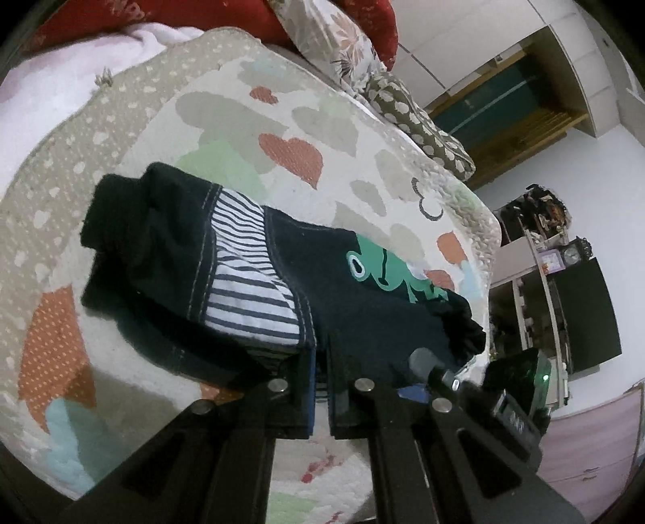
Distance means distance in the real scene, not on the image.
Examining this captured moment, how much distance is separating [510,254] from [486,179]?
1382mm

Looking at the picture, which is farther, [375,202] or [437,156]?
[437,156]

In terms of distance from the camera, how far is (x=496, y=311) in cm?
140.8

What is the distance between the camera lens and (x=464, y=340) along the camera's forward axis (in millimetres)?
294

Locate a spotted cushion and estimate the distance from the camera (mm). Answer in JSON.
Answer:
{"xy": [419, 121], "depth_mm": 554}

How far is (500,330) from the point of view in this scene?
1.347 metres

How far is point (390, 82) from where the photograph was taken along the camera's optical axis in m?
0.486

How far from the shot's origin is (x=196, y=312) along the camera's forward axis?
10.0 cm

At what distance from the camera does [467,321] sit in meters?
0.297

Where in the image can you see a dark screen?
(585,306)

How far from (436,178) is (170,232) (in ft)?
1.929

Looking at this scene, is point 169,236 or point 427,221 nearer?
point 169,236

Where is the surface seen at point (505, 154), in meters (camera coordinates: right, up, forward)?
(2.047, 1.286, 1.951)

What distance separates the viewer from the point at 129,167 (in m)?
0.154

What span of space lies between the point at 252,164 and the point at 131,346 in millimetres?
205

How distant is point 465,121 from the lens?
225.2 cm

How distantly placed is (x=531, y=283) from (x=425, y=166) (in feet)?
4.502

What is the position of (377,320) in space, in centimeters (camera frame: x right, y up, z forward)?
(5.6, -4.9, 23.6)

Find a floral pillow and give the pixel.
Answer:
[323,44]

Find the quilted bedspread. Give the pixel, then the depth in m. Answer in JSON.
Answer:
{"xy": [250, 133], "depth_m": 0.252}

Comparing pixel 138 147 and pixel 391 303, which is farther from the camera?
pixel 391 303
